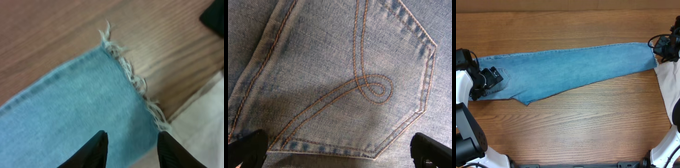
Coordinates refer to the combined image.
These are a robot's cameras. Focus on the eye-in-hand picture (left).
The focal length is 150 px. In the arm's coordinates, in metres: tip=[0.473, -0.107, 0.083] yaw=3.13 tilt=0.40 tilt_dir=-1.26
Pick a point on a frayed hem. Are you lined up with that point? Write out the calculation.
Frayed hem: at (133, 81)
Going straight down, the gripper lands at: (142, 109)
Gap right in the picture ~ -0.010 m
Gap up in the picture ~ 0.033 m
Picture right, in the arm's axes = (cos(yaw), sin(yaw)) = (cos(3.13), sin(3.13)) = (-1.000, 0.012)
Picture up, in the arm's axes = (-sin(yaw), cos(yaw)) = (-0.012, -1.000)
Move = gap right * picture right + gap up * picture up = -0.010 * (-1.000, 0.012) + 0.033 * (-0.012, -1.000) = (0.010, -0.033) m
Target = tip + move = (0.473, -0.107) + (0.010, -0.033) = (0.483, -0.140) m
Length of the move = sqrt(0.010**2 + (-0.033)**2) = 0.034 m
Lined up (within 0.02 m)? 0.034 >= 0.02, so no
